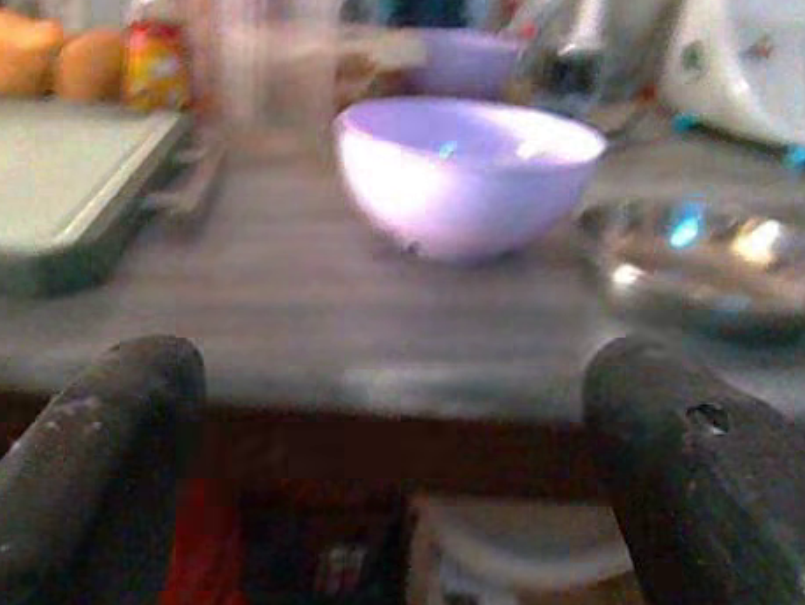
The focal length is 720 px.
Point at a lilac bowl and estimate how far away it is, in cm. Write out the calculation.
Pixel: (463, 180)
Edges: (345, 180), (587, 180)
Apparent span = 587 - 345 = 242 px
Physical span ≈ 11.7 cm
Depth = focal length × physical span / apparent span = 720 × 11.7 / 242 = 34.8 cm
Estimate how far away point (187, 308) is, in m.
0.312
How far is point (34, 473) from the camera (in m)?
0.063
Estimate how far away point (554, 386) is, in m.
0.280
